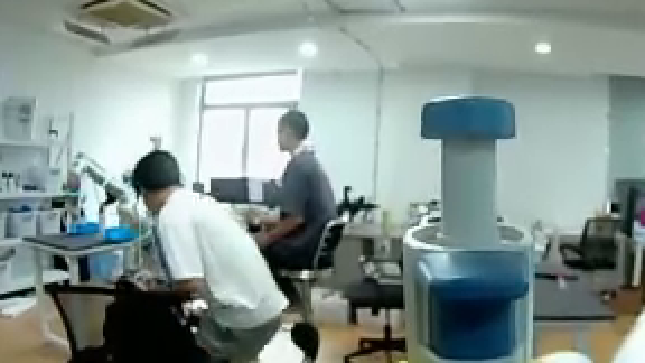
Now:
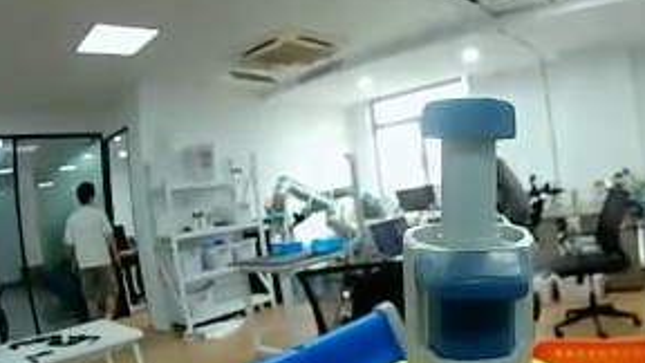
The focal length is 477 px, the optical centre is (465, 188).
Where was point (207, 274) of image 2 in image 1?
[8, 242]
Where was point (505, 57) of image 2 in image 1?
[343, 57]
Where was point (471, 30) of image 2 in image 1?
[312, 23]
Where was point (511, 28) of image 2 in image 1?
[354, 28]
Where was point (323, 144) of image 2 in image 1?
[147, 116]
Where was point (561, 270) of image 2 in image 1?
[354, 297]
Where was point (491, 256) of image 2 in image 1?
moved
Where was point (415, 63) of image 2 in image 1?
[250, 48]
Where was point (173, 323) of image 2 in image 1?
out of view
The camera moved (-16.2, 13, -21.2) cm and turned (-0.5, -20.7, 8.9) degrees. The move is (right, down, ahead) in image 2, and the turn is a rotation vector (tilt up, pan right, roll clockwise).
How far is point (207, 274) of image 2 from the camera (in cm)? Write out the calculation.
Same point in image 1: (8, 242)
Lens distortion: too large to triangulate
Depth by eye: about 413.2 cm
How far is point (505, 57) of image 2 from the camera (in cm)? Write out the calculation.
Same point in image 1: (343, 57)
Lens distortion: too large to triangulate
Depth by eye: about 526.8 cm
